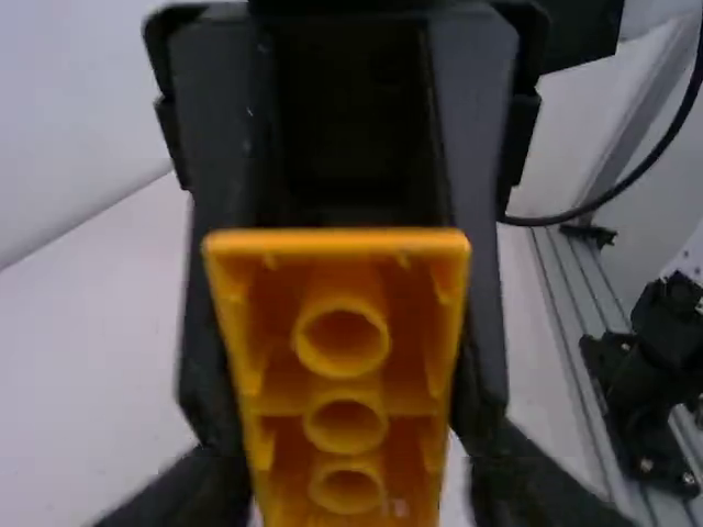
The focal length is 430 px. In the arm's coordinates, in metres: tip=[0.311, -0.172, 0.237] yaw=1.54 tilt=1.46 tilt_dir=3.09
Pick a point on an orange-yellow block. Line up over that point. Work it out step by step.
Orange-yellow block: pixel (341, 318)
Where the gripper would land: (363, 423)
Error right in the image ≈ -0.011 m
Error up in the image ≈ -0.011 m (measured parallel to the ground, though from here the point appears above the landing spot)
Image right, in the arm's axes = (cos(yaw), sin(yaw)) = (cos(1.54), sin(1.54)) = (0.031, 1.000)
Image up, in the arm's axes = (-sin(yaw), cos(yaw)) = (-1.000, 0.031)
Move = error right × image right + error up × image up = -0.011 × (0.031, 1.000) + (-0.011) × (-1.000, 0.031) = (0.011, -0.011) m
New position = tip + move = (0.311, -0.172) + (0.011, -0.011) = (0.322, -0.183) m
Length of the move = √(0.011² + (-0.011)²) = 0.016 m
Lined up before moving (within 0.02 m)? 0.016 < 0.02, so yes
